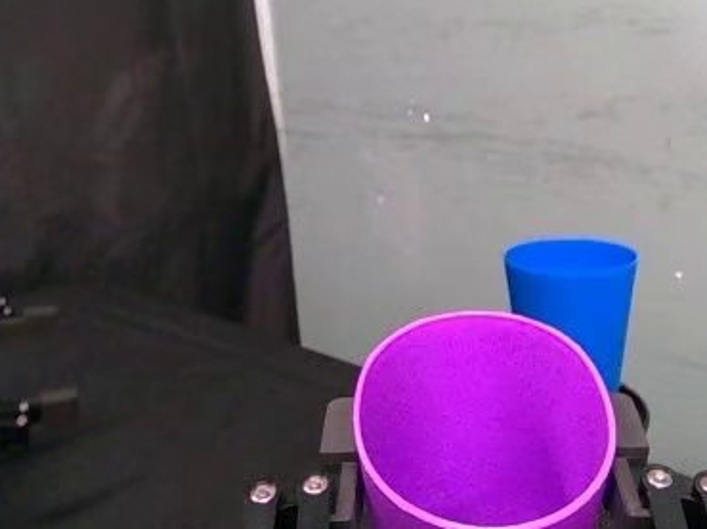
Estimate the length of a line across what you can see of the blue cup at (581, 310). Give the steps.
Real size: about 5.4 cm
Edge pixels: (510, 300), (629, 317)
Apparent size = sqrt((629 - 510)^2 + (317 - 300)^2) = 120 px
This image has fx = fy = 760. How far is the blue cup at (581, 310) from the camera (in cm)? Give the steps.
Distance from the camera = focal length * real size / apparent size = 760 * 5.4 / 120 = 34.2 cm
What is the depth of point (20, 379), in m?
0.659
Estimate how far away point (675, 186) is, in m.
0.730
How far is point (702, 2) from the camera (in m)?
0.682
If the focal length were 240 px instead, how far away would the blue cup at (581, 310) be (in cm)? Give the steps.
Distance from the camera = focal length * real size / apparent size = 240 * 5.4 / 120 = 10.8 cm
